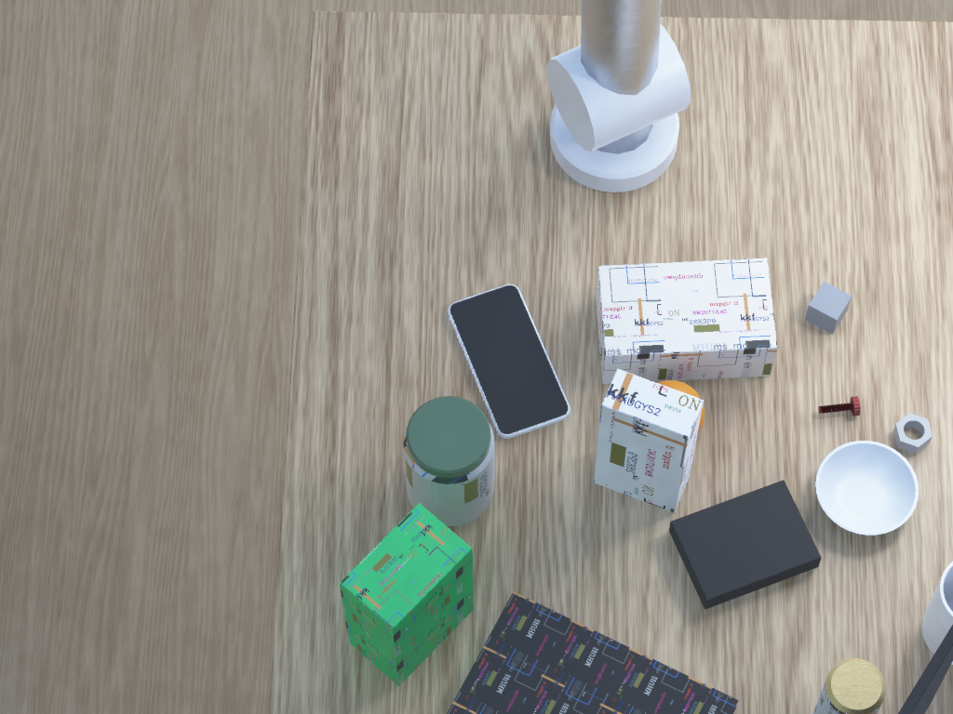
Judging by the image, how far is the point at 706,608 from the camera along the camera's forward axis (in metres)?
2.329

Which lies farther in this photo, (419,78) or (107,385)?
(107,385)

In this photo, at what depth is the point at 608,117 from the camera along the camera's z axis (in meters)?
2.417

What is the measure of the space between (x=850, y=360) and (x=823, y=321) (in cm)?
4.7

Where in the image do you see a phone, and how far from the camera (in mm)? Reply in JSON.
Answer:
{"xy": [508, 361], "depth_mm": 2438}

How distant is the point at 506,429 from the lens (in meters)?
2.405

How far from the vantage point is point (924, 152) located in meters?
2.551

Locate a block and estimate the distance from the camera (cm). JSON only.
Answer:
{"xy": [828, 307], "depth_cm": 243.6}

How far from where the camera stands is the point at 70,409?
3.199m

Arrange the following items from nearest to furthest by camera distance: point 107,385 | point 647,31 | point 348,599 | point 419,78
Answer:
point 348,599
point 647,31
point 419,78
point 107,385

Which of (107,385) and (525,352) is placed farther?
(107,385)

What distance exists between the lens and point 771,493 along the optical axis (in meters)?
2.355

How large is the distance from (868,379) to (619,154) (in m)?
0.344

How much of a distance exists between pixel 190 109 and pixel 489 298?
3.465 ft

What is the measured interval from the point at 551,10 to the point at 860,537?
1318mm

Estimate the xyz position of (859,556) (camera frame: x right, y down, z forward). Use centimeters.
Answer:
(36.9, 19.2, 235.4)

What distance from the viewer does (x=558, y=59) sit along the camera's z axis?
7.972 ft

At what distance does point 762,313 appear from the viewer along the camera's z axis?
2.397 metres

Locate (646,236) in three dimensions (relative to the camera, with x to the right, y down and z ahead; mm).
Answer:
(174, -124, 2509)
